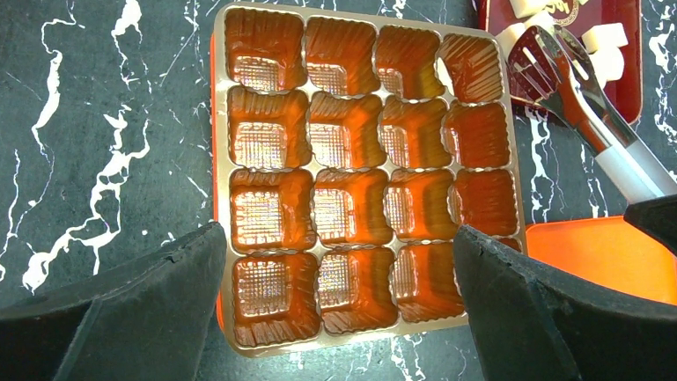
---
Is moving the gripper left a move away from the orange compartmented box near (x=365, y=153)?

Yes.

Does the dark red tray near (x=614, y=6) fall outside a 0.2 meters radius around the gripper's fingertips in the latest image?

Yes.

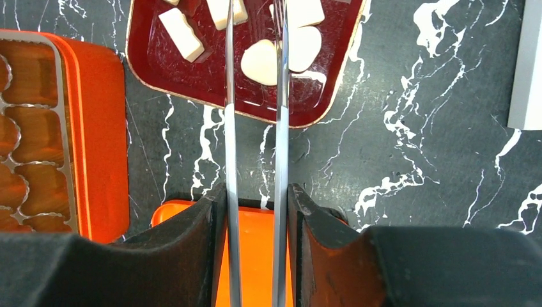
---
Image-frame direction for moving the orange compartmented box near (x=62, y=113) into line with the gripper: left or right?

Right.

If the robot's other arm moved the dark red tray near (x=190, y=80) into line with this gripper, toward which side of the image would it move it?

Right.

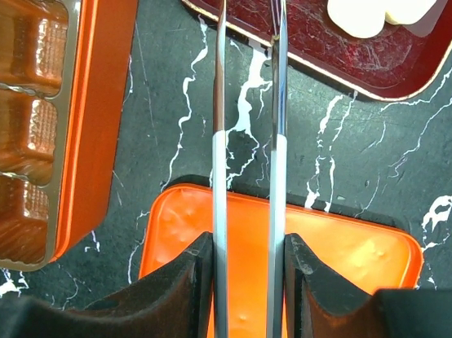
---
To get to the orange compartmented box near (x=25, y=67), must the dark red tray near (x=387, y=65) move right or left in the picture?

Left.

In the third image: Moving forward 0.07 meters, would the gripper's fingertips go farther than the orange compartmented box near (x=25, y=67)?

No.

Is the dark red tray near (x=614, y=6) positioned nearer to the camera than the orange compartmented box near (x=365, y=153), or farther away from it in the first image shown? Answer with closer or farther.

Farther.

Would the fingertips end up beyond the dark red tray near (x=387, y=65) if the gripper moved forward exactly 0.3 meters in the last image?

Yes.

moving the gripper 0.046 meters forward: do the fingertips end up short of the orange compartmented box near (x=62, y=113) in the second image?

Yes.

